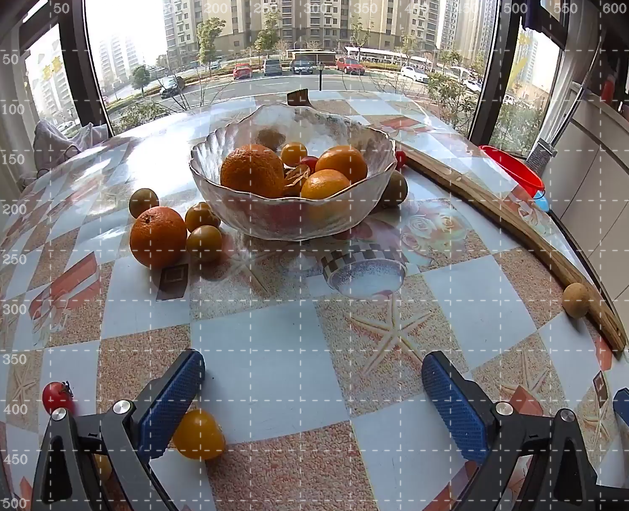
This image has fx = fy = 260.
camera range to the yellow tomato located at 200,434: 7 centimeters
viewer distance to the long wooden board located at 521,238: 16 centimeters
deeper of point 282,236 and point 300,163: point 300,163
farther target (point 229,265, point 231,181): point 229,265
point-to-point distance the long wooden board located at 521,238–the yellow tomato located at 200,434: 24 centimeters
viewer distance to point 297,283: 14 centimeters
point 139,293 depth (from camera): 13 centimeters
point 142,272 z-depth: 14 centimeters
